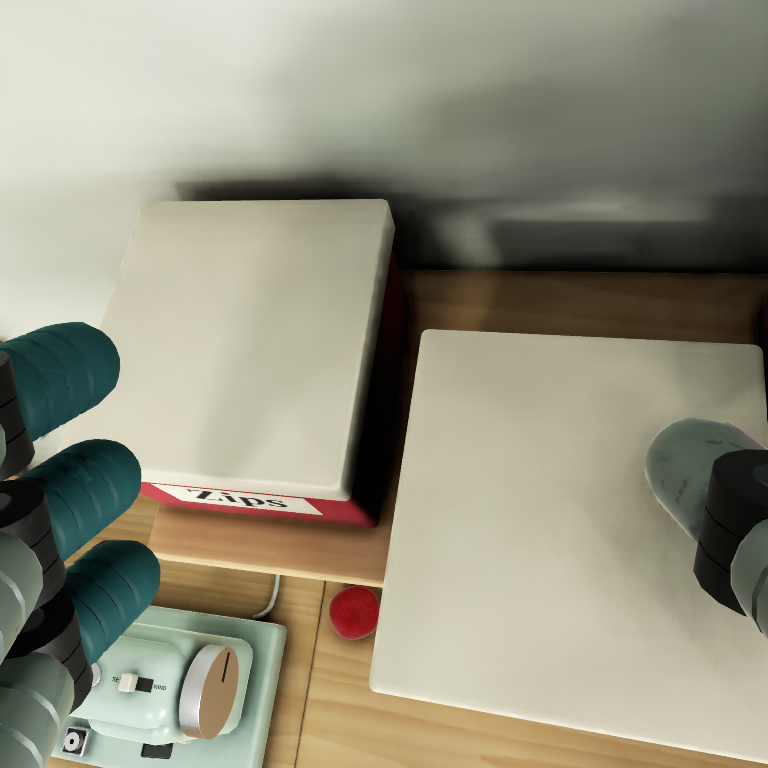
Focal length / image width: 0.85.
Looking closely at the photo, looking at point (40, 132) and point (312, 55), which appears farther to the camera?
point (40, 132)

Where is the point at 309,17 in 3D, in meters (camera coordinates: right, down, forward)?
(-0.028, -0.136, 0.246)

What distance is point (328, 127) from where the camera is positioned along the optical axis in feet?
0.973

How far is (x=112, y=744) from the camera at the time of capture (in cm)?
84.9

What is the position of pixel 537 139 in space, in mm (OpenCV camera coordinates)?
(66, -106, 286)

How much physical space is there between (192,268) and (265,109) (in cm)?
7.8

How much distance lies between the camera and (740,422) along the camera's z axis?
0.231m

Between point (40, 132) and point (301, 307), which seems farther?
point (40, 132)

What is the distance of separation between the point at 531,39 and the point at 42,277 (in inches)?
14.87

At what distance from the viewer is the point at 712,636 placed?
0.206 m

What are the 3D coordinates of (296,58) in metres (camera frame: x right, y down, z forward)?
(-0.035, -0.130, 0.264)

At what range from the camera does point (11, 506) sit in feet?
0.535

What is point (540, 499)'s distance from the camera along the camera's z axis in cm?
23.3

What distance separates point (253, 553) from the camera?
1.110 ft

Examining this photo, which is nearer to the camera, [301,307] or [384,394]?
[301,307]

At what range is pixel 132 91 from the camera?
293mm

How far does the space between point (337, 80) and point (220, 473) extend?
0.167 metres

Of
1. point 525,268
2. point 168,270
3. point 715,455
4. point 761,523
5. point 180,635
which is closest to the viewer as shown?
point 761,523

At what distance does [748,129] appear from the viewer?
10.44 inches

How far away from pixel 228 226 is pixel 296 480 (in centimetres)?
13.2

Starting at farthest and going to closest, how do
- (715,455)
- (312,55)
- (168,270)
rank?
(168,270)
(312,55)
(715,455)

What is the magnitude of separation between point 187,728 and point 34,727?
1.922 ft

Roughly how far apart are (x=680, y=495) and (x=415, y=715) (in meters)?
0.765
